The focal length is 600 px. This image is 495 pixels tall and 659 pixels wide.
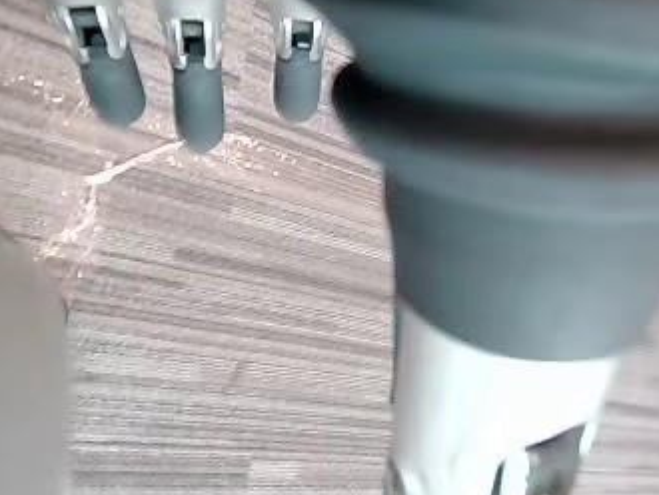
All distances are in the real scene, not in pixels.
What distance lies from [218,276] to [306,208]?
13.0 cm

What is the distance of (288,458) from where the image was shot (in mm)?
614

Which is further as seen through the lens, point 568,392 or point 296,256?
point 296,256

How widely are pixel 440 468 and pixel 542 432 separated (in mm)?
13

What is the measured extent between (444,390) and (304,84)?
4.93 inches

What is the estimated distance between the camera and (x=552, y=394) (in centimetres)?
6.7

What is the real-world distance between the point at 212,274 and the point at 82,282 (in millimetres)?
123

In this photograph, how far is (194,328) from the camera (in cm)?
57.0

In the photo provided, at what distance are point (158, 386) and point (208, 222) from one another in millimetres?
163

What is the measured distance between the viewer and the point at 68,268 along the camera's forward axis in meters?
0.509

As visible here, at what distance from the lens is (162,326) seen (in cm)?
55.3

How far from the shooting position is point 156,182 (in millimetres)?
562

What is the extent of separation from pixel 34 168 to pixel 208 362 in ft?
0.769

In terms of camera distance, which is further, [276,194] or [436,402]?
[276,194]

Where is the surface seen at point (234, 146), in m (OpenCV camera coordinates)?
(-0.099, -0.104, 0.614)

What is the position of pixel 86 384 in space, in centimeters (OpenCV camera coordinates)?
(-21.0, 11.8, 51.0)

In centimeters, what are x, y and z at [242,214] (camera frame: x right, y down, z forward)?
(-9.0, -3.4, 61.2)

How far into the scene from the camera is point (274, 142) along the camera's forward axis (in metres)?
0.642

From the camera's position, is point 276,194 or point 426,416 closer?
point 426,416

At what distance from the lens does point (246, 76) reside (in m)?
0.631

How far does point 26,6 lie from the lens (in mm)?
510
